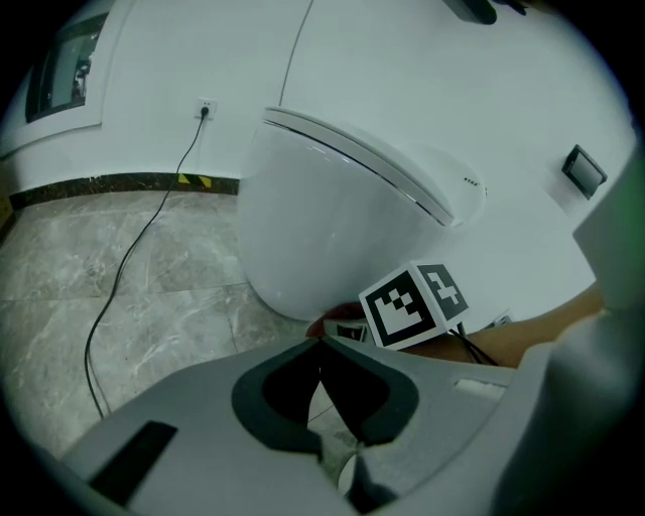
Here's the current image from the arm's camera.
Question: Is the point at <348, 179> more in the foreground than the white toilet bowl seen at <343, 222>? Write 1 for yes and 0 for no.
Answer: 1

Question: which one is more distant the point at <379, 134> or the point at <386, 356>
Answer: the point at <379, 134>

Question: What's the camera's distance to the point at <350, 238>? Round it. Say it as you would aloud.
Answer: eighteen centimetres

